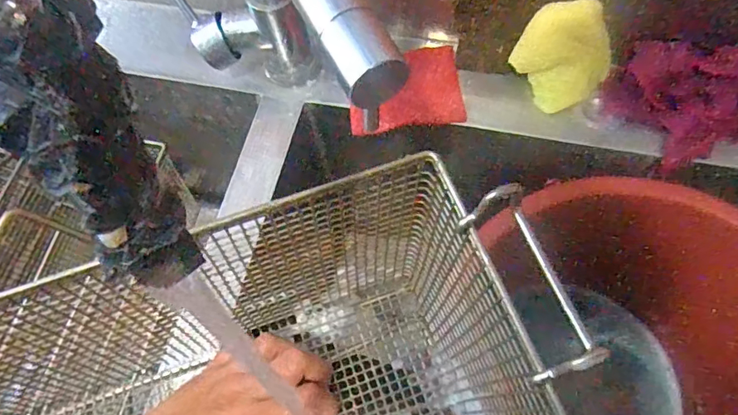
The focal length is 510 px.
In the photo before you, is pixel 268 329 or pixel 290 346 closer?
pixel 290 346

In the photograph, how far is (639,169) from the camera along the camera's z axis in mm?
420

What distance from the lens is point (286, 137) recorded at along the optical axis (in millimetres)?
442

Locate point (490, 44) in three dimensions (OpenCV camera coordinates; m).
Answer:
(0.105, -0.141, 0.439)

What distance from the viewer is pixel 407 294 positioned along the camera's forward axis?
37.1 cm

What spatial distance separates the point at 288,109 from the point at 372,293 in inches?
7.13

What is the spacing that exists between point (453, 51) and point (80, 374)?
40.6cm

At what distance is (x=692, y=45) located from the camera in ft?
1.272

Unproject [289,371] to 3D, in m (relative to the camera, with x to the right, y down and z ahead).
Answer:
(-0.050, 0.103, 0.319)

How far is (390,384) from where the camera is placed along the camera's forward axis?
0.352 metres

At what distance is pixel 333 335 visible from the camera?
36.7cm

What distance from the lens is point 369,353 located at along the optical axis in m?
0.361

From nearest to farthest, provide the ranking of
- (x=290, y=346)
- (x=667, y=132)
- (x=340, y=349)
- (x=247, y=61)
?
1. (x=290, y=346)
2. (x=340, y=349)
3. (x=667, y=132)
4. (x=247, y=61)

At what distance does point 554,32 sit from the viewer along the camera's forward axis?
0.404 m

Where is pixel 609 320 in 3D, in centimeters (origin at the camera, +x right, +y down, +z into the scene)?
(27.5, 12.9, 57.9)

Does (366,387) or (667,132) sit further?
(667,132)

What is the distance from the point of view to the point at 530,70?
0.422 m

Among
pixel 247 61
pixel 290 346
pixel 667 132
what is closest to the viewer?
pixel 290 346

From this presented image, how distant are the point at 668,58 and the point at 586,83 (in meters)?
0.061

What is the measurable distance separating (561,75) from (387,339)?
0.846 feet

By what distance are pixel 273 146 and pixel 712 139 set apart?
1.164 feet

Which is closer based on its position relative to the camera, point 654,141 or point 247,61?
point 654,141

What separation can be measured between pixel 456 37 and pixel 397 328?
0.853 feet
